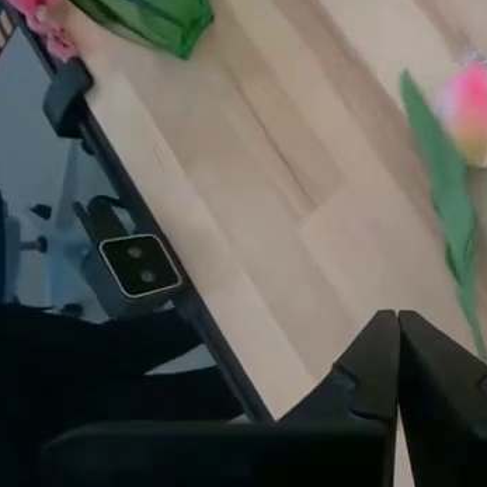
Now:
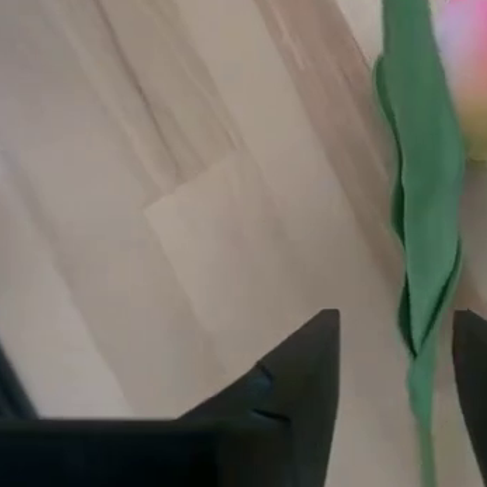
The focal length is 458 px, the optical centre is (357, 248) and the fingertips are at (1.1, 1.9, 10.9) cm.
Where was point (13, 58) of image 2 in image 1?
[214, 153]
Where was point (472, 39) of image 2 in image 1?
[456, 103]
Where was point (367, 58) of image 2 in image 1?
[407, 117]
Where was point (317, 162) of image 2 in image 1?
[388, 181]
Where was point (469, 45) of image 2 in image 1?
[455, 106]
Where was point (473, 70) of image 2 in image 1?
[459, 119]
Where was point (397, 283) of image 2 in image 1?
[443, 243]
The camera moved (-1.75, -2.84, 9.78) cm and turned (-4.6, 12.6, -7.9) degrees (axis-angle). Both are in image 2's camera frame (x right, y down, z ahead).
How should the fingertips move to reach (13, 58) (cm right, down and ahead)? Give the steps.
Same point in image 1: (214, 153)
Lens distortion: small
Corrected for the turn = (214, 153) rotated by (4.6, -12.6, 7.9) degrees = (108, 74)
Parallax in x = 108 - 13 = 95 px
Pixels from centre = 108 - 357 = -249 px
Depth = (focal length · move right - pixels from centre · move ahead) / parallax = (458 · (-1.75) - (-249) · 9.78) / 95 = (-801.5 - (-2435.22)) / 95 = 1633.72 / 95 = 17.2 cm
Right of the camera ≈ -13.1 cm
Down from the camera ≈ -7.3 cm
Offset = (right, down, depth) - fingertips = (-13.1, -7.3, 17.2) - (1.1, 1.9, 10.9) = (-14.2, -9.2, 6.3) cm
Between the fingers? no
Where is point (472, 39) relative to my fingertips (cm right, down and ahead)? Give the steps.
Same point in image 1: (456, 103)
Lens distortion: small
Corrected for the turn = (456, 103) rotated by (4.6, -12.6, 7.9) degrees = (377, 74)
Parallax in x = 377 - 472 = -95 px
Pixels from centre = 377 - 357 = 20 px
Depth = (focal length · move right - pixels from centre · move ahead) / parallax = (458 · (-1.75) - 20 · 9.78) / (-95) = (-801.5 - 195.6) / (-95) = -997.1 / (-95) = 10.5 cm
Right of the camera = (x - centre x) · depth / focal length = (472 - 357) · 10.5 / 458 = 2.6 cm
Down from the camera = (y - centre y) · depth / focal length = (39 - 248) · 10.5 / 458 = -4.8 cm
Offset = (right, down, depth) - fingertips = (2.6, -4.8, 10.5) - (1.1, 1.9, 10.9) = (1.5, -6.7, -0.4) cm
Between the fingers? no
